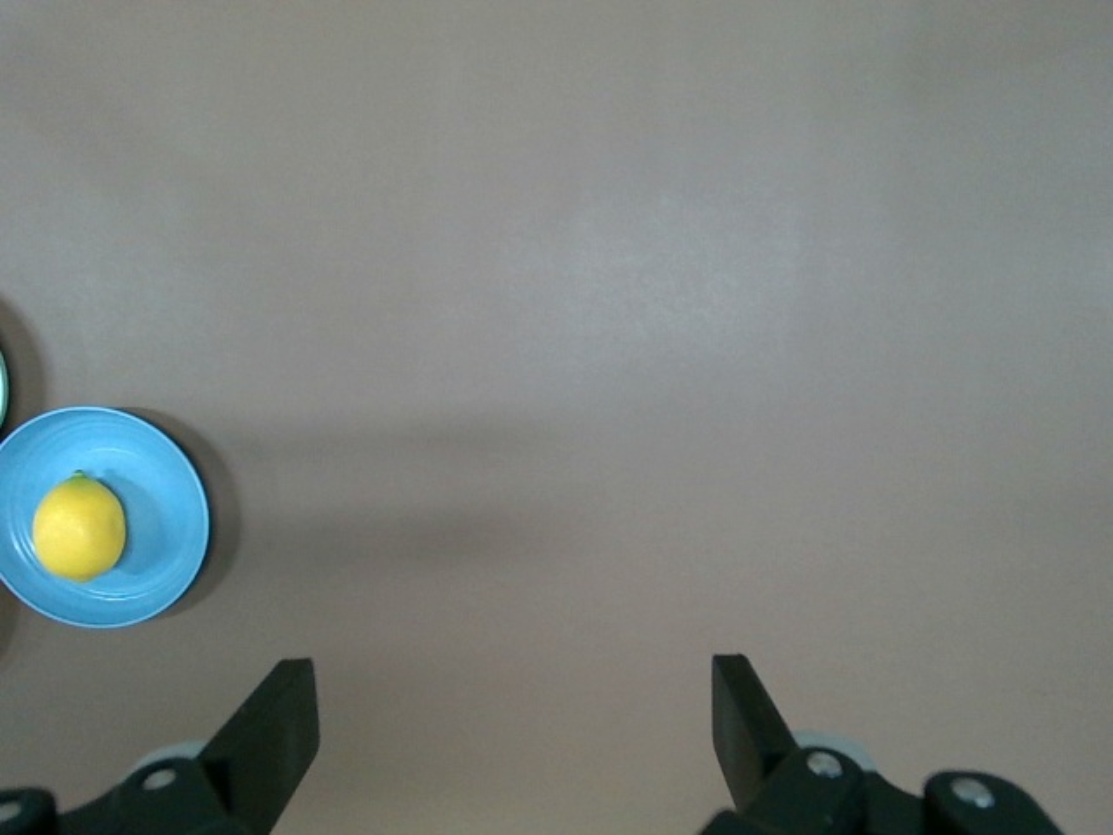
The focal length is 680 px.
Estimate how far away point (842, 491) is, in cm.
61.0
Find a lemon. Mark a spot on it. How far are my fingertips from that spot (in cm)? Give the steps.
Where the fingertips would meet: pixel (516, 665), depth: about 16.4 cm
Lemon: pixel (79, 526), depth: about 54.6 cm
Forward = object depth - fingertip depth = 54.6 - 16.4 = 38.2 cm
Right of the fingertips: about -38.4 cm
Down from the fingertips: about 2.7 cm
Straight-line distance = sqrt(forward^2 + right^2 + down^2) = sqrt(38.2^2 + (-38.4)^2 + 2.7^2) = 54.2 cm
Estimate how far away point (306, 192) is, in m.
0.577
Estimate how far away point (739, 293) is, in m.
0.590
